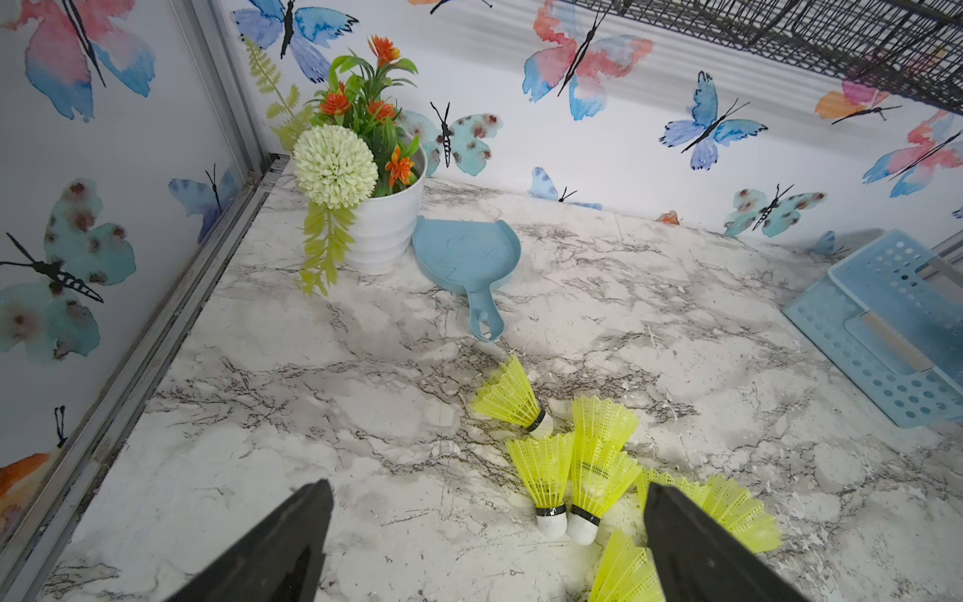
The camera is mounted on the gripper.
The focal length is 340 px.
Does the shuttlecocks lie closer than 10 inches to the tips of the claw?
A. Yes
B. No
A
